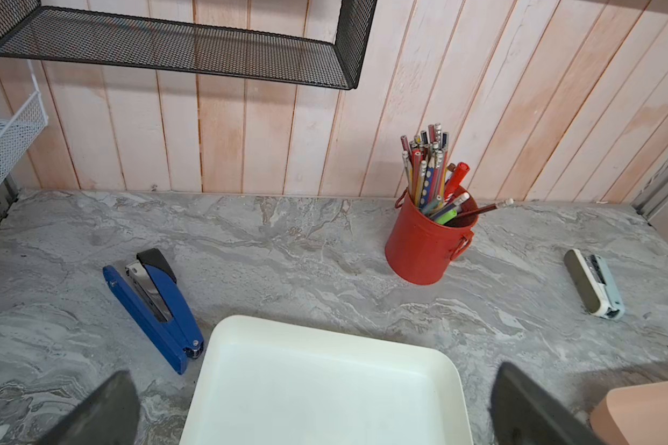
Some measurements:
[request] Does the blue stapler at 146,290 lie on the left-hand or right-hand side of the gripper?
[reply] For alignment with the blue stapler at 146,290, the direction of travel is left.
[request] Alignment to the white tray at 318,408, two components please: lateral and vertical.
[reply] Before approaching the white tray at 318,408, the arm must first move 4 mm to the right and 280 mm down.
[request] Forward distance along the gripper's axis, fingertips to the white tray at 318,408?
[reply] Projected onto the approach axis, the distance from the fingertips to the white tray at 318,408 comes to 168 mm.
[request] How far ahead, along the approach direction, is the blue stapler at 146,290 from the gripper fingers?
[reply] The approach-axis offset between the TCP and the blue stapler at 146,290 is 254 mm.
